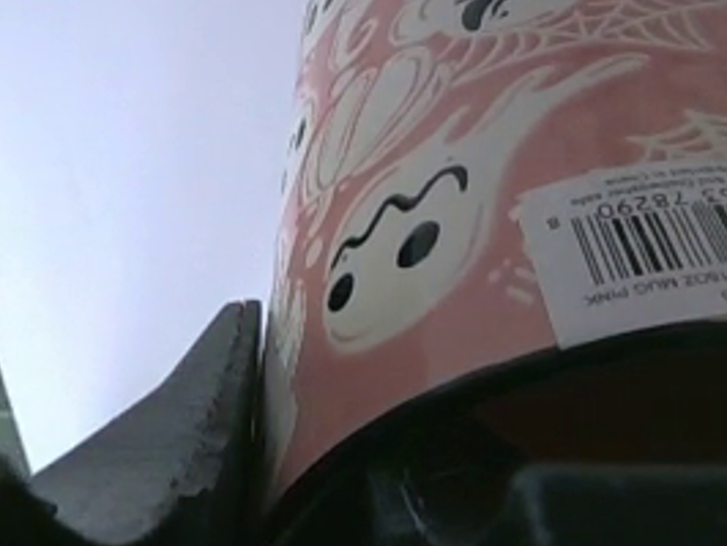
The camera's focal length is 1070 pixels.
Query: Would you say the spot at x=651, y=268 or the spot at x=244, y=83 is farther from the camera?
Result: the spot at x=244, y=83
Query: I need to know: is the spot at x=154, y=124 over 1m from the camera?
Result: no
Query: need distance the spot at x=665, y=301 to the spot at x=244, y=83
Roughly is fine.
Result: 0.70m
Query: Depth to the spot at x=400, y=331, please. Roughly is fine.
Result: 0.10m
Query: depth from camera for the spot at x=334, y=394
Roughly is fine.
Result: 0.10m
